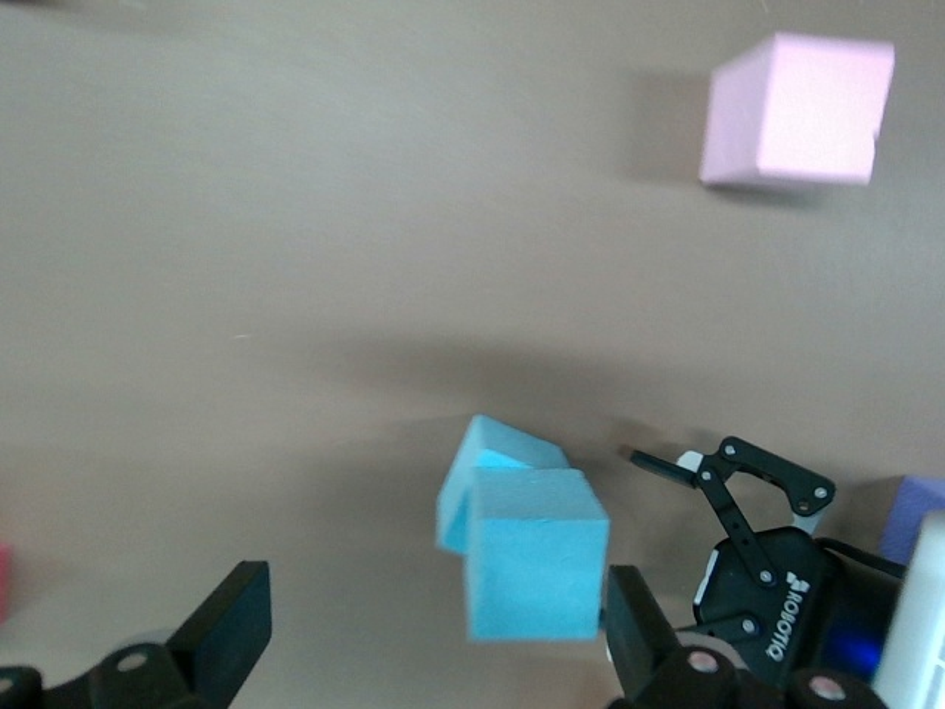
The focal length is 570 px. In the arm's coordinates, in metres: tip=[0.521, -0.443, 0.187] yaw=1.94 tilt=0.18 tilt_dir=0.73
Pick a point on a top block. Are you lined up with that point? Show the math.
Top block: at (536, 573)
Spot straight below the gripper: (439, 381)
Offset right in the image: about 0.040 m
Offset up in the image: about -0.050 m
Image right, in the arm's axes = (cos(yaw), sin(yaw)) = (cos(1.94), sin(1.94)) = (-0.361, 0.933)
Image up, in the arm's axes = (-sin(yaw), cos(yaw)) = (-0.933, -0.361)
Move = offset right * image right + offset up * image up = 0.040 * (-0.361, 0.933) + (-0.050) * (-0.933, -0.361) = (0.032, 0.055) m
New position = tip + move = (0.521, -0.443) + (0.032, 0.055) = (0.553, -0.388) m
Distance to move = sqrt(0.032^2 + 0.055^2) = 0.064 m
Lined up (within 0.02 m)? 0.064 >= 0.02, so no
